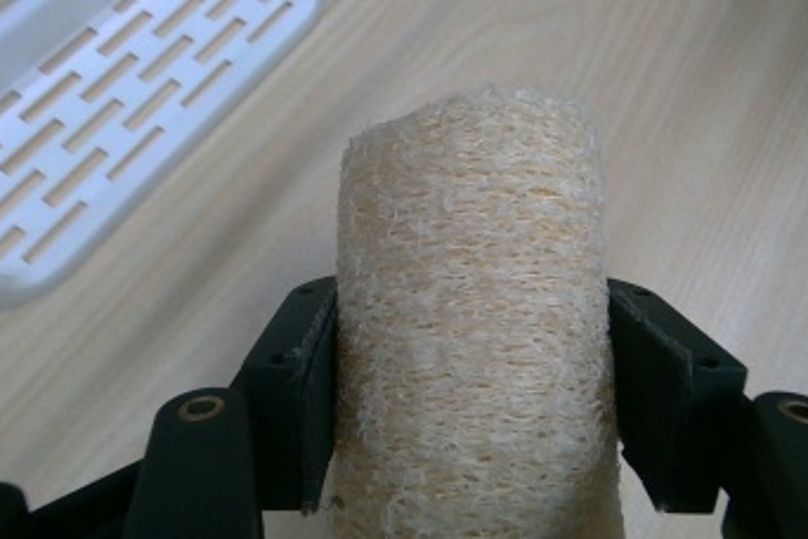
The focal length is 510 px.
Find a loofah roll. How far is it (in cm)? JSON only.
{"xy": [476, 485], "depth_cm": 6.0}
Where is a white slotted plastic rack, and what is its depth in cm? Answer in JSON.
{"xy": [74, 100], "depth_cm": 15.9}
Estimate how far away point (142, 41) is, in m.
0.168
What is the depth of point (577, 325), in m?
0.067
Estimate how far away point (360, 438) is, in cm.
6.8
